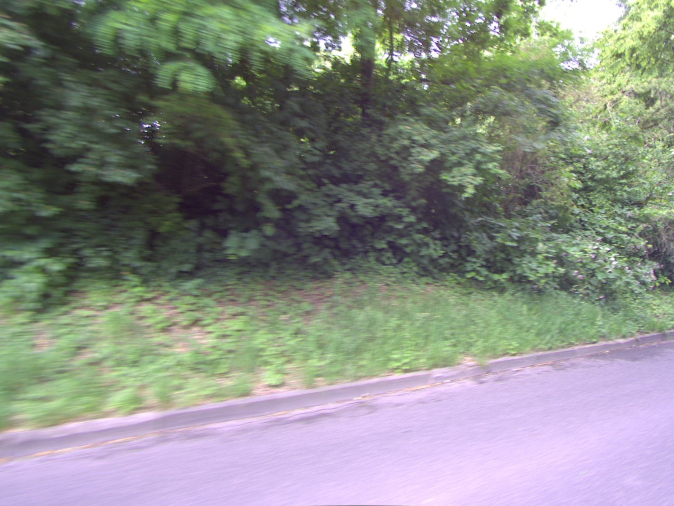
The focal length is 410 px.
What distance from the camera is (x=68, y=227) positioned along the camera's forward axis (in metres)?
5.68

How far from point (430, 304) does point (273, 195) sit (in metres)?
3.13

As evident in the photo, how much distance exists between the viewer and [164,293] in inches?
221

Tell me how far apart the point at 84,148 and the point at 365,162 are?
14.3 feet

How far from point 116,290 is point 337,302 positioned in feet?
9.52

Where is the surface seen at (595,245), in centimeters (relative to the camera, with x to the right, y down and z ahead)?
(589, -17, 910)

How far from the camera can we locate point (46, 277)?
506cm

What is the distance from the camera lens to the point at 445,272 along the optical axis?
8.05 meters

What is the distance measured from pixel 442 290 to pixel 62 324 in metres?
5.60

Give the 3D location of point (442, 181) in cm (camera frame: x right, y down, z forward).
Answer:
(185, -120, 713)

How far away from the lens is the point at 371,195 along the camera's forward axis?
724 centimetres

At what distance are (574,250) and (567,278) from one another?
740mm

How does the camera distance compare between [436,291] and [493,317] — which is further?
[436,291]

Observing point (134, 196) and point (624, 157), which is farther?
point (624, 157)

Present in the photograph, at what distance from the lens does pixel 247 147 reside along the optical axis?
17.4 ft

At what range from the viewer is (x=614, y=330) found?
7.32 meters

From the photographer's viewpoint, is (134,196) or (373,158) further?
(373,158)

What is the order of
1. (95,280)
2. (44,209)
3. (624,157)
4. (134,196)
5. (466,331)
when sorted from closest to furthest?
(44,209)
(95,280)
(466,331)
(134,196)
(624,157)

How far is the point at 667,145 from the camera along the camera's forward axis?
10753 millimetres

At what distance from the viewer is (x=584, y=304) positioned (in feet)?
25.6

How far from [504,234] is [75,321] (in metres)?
7.45

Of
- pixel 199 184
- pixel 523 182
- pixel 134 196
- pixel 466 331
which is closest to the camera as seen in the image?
pixel 466 331

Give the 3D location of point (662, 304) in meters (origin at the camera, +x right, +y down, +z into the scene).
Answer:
(7.66, 1.15, 9.30)
